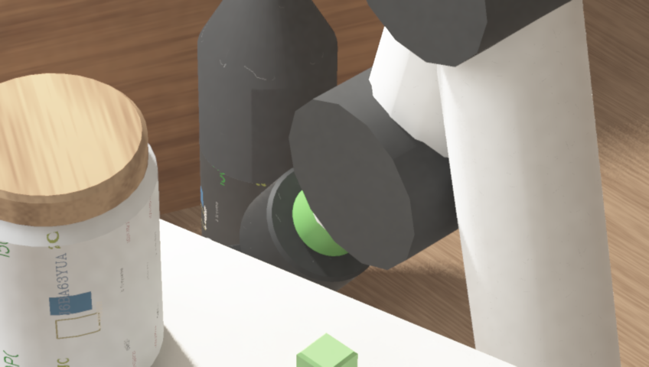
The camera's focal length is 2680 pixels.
**Question:** Depth estimate for pixel <175, 137>, please. Answer in m. Number only.
**Answer:** 1.86

**Question:** What is the depth value of pixel <155, 60>? Answer in m. Number only.
**Answer:** 1.81

**Question:** From this vantage point, how far off is pixel <200, 326>? Answer in m. Number only.
**Answer:** 1.06

**Question:** From where this photo was taken, how far away is pixel <166, 66>? Answer in m. Number only.
**Answer:** 1.82

**Question:** How far is pixel <200, 326> away from pixel <327, 72>? Answer in m. Number only.
**Answer:** 0.62

**Question:** Quick sanity check: pixel <233, 224> more than 0.8 metres out from the camera? Answer yes or no.
**Answer:** Yes

**Question:** If you measured straight from pixel <233, 224> to pixel <175, 137> with a ruler, what would you get? Answer in m. Number only.
**Answer:** 0.15

**Question:** Roughly how far is pixel <166, 66> from pixel <155, 60> in the actual scene? Answer in m. Number only.
**Answer:** 0.01

